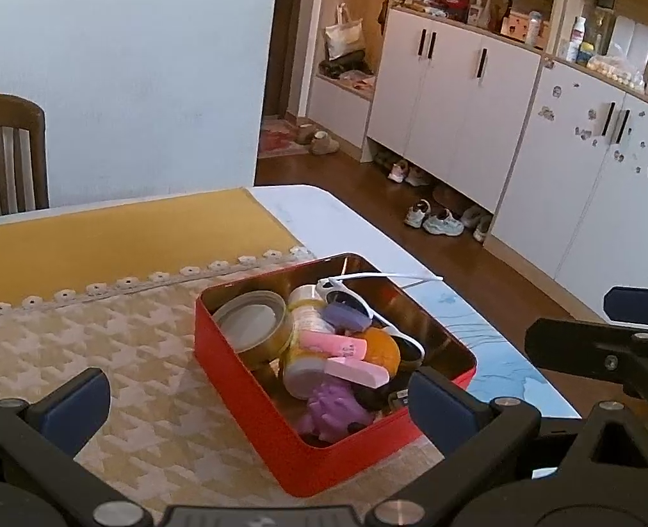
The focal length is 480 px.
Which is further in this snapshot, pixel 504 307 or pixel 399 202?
pixel 399 202

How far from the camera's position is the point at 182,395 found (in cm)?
37.9

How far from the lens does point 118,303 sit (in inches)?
17.81

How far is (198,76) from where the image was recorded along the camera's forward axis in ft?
4.112

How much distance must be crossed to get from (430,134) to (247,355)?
2250 mm

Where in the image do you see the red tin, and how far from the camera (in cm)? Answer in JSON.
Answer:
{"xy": [332, 450], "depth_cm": 29.3}

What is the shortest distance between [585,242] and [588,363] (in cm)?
196.1

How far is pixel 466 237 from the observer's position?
2.335 metres

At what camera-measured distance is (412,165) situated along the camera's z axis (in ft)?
8.774

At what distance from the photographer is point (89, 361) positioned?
38.3 centimetres

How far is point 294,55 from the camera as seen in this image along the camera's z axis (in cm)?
306.6

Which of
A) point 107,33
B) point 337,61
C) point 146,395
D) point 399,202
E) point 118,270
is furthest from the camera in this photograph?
point 337,61

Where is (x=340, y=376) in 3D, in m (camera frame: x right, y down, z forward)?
(0.013, 0.083, 0.346)

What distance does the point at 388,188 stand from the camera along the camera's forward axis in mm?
2685

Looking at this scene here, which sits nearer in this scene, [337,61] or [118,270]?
[118,270]

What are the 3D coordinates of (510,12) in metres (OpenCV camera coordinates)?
(0.959, -1.216, 2.011)

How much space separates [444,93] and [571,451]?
2.423m

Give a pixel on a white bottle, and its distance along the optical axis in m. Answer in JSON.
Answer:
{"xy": [305, 309], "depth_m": 0.422}

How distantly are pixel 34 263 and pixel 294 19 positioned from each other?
2.959 m
